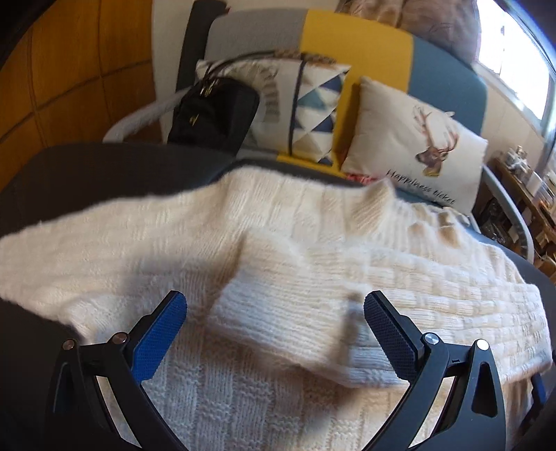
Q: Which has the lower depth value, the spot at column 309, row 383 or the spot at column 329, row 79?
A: The spot at column 309, row 383.
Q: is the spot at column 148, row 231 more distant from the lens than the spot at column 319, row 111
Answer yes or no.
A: No.
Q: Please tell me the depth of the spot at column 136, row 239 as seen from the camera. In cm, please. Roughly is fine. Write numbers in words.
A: Fifteen centimetres.
